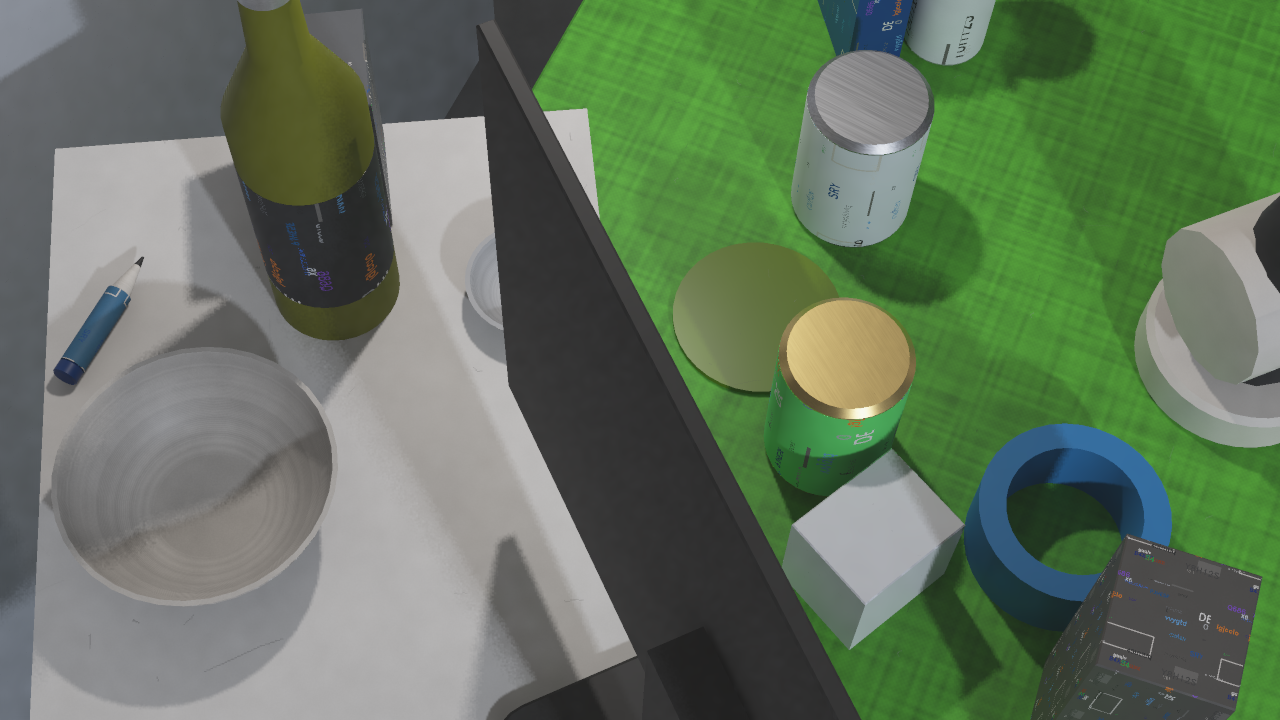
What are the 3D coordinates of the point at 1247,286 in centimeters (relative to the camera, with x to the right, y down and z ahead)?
(32.1, -3.9, 99.9)

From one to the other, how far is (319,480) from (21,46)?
1.479 feet

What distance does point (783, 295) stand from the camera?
3.772 ft

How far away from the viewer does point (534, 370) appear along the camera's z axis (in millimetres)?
923

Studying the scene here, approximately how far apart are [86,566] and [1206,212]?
70.6cm

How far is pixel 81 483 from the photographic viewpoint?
3.448ft

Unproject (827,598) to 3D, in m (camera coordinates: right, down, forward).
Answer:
(0.102, 0.130, 1.028)

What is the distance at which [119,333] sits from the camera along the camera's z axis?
1.130 m

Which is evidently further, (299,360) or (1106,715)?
(299,360)

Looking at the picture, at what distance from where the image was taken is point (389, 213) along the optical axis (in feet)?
3.794

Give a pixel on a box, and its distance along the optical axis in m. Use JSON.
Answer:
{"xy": [1153, 640], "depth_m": 0.862}

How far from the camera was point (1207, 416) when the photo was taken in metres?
1.090

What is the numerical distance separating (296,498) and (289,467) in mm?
20

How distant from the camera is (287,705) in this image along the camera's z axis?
3.365ft

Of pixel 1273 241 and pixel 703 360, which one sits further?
pixel 703 360

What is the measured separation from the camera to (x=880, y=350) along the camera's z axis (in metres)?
1.013

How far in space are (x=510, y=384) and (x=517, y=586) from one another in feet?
0.403

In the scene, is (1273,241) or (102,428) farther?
(102,428)
